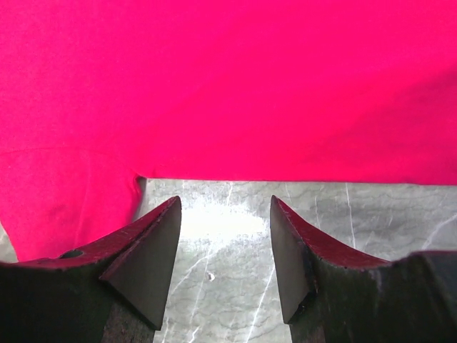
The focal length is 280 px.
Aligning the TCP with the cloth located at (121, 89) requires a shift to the left.
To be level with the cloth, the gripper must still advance 129 mm.
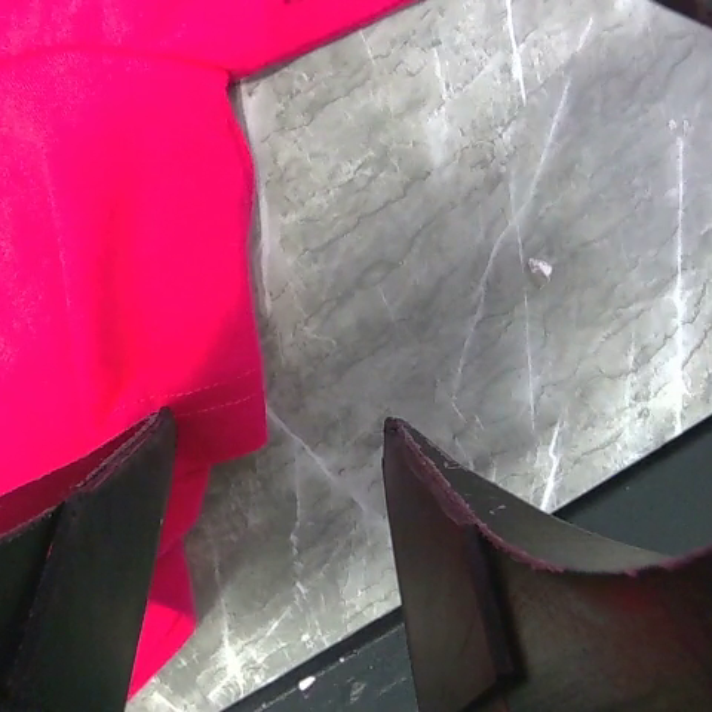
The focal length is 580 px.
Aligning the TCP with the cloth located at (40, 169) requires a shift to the left.
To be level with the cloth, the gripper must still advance 47 mm.
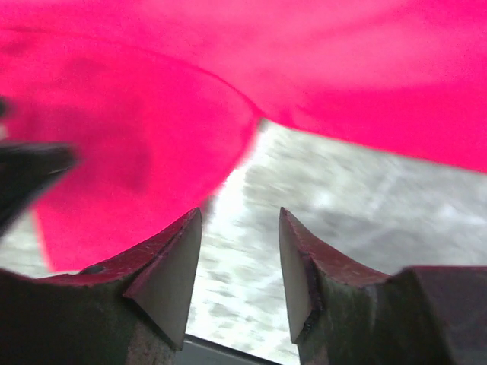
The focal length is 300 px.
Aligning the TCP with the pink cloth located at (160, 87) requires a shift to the left.
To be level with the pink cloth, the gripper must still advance 79 mm.
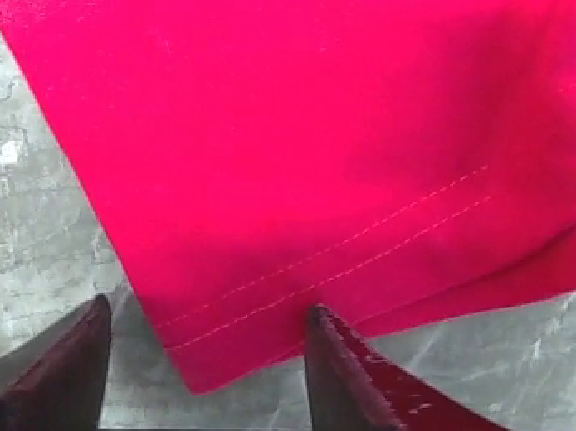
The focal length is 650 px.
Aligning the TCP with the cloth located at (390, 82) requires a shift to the right.
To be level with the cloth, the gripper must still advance 26 mm.
